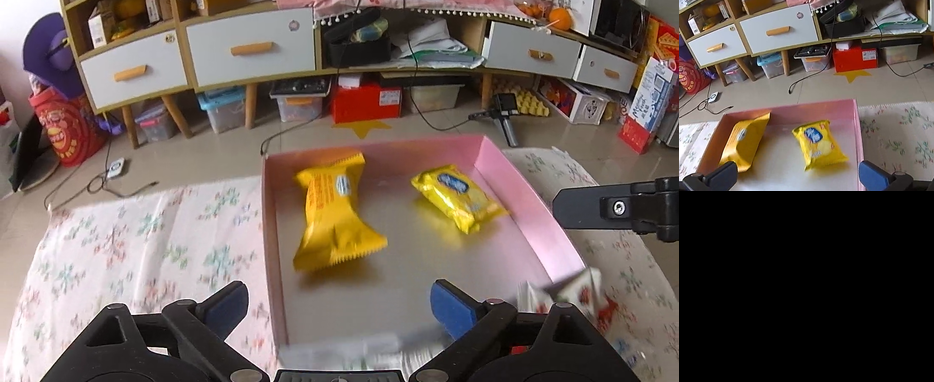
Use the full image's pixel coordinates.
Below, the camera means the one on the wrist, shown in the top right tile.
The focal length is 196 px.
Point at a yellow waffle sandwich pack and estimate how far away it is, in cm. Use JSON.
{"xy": [744, 141], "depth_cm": 30.5}
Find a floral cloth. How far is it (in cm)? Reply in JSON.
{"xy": [918, 144], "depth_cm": 26.2}
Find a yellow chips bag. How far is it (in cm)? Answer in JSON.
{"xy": [818, 144], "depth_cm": 28.4}
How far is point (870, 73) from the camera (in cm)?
93.7
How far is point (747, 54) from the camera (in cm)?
102.4
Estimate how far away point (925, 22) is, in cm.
69.9
